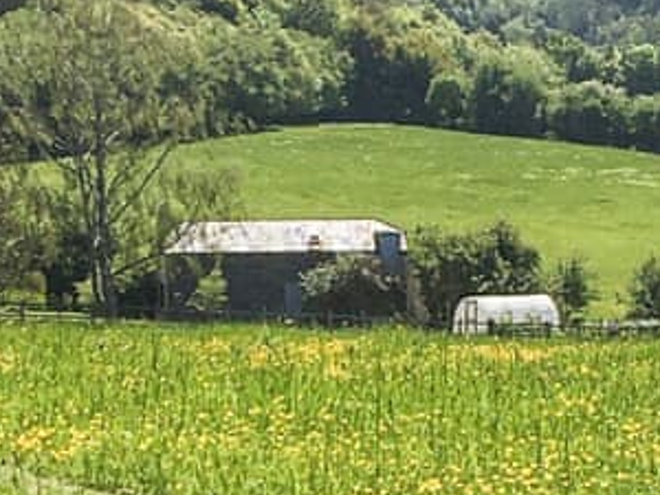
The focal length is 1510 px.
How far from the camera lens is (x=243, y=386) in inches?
1138

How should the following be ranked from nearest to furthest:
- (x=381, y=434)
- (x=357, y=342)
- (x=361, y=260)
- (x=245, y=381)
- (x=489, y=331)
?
1. (x=381, y=434)
2. (x=245, y=381)
3. (x=357, y=342)
4. (x=489, y=331)
5. (x=361, y=260)

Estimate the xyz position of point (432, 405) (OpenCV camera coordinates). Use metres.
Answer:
(1.76, 2.72, 26.23)

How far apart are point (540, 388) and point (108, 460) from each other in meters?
10.6

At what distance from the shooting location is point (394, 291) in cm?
6363

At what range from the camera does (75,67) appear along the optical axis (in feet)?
204

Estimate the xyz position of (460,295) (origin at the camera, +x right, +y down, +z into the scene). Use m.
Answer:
(5.65, 2.08, 65.62)

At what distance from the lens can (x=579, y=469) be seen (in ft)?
64.6

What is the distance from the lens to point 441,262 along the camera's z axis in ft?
215

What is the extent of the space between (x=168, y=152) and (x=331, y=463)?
45.5m

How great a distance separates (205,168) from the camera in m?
67.2

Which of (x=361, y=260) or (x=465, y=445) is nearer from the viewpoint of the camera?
(x=465, y=445)

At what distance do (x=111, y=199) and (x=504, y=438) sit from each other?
4297 cm

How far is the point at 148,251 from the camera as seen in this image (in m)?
65.3

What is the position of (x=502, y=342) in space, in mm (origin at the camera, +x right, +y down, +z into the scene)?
(4589, 2508, 40540)

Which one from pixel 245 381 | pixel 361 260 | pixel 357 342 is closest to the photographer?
pixel 245 381

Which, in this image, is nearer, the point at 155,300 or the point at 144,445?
the point at 144,445

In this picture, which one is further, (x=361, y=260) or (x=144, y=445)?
(x=361, y=260)

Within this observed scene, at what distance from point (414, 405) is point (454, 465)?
6.13m

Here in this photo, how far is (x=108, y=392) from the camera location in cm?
2811

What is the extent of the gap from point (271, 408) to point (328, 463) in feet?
17.8

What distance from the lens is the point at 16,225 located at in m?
61.5

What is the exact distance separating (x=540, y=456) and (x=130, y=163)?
147 feet
